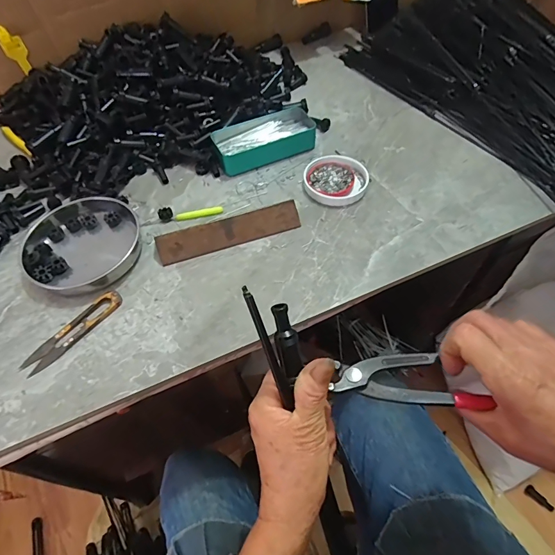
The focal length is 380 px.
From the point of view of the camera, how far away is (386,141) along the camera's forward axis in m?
0.607

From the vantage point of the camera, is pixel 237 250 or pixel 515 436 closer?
pixel 515 436

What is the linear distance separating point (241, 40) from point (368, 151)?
414mm

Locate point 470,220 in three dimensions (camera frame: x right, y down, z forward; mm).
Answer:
(257, -77, 505)

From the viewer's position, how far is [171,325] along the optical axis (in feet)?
1.391

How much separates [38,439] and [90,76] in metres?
0.573

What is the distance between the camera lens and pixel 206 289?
450 millimetres

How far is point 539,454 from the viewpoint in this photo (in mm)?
249

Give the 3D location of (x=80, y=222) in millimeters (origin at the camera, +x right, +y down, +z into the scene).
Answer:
(-266, -75, 511)

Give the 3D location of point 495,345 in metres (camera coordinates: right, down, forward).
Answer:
(0.155, 0.048, 0.270)

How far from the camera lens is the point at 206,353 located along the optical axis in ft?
1.329

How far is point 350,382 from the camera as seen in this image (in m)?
0.293

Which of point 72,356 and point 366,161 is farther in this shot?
point 366,161

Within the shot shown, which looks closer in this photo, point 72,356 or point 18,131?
point 72,356

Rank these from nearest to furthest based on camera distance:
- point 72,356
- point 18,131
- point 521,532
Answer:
1. point 72,356
2. point 18,131
3. point 521,532

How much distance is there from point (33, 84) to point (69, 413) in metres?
0.577

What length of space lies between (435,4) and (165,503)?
3.232ft

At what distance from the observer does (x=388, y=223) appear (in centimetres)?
50.4

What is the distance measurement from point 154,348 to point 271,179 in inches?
11.75

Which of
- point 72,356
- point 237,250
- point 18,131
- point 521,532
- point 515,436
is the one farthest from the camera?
point 521,532

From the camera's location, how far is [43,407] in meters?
0.375

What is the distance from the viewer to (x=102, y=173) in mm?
543

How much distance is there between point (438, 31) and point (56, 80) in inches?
26.67
